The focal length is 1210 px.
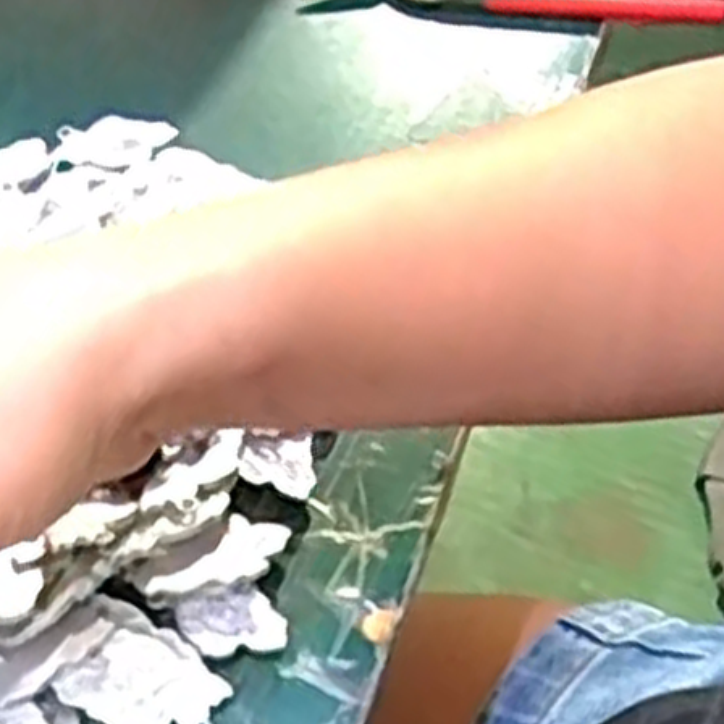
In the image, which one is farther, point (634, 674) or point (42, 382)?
point (634, 674)

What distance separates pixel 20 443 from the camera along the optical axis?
224 mm

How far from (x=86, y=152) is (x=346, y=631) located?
0.186 metres

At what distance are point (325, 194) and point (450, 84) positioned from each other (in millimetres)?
192

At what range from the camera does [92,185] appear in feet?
1.281

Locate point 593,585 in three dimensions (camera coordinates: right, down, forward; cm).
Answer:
(21.5, 20.7, 112.4)

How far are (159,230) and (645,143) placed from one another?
110 millimetres

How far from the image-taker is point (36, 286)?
0.234 metres

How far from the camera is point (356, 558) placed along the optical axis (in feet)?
1.062

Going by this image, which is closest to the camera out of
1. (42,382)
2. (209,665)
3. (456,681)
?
(42,382)

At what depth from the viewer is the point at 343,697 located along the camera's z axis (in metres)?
0.302

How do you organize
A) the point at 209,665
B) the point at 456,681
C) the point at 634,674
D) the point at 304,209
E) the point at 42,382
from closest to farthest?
the point at 42,382 < the point at 304,209 < the point at 209,665 < the point at 634,674 < the point at 456,681

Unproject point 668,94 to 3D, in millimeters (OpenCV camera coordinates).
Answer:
(72, -63, 278)

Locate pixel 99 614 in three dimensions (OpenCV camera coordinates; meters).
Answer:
(-0.063, 0.060, 0.302)

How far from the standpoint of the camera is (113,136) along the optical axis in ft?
1.335

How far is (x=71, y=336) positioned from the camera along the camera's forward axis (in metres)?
0.226

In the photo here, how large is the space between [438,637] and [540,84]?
9.51 inches

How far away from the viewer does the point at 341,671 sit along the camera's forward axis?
30.7 centimetres

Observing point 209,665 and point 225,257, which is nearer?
point 225,257

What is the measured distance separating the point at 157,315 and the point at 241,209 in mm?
34

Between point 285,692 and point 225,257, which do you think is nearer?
point 225,257

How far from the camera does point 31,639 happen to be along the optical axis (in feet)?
0.958

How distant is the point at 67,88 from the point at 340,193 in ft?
0.671
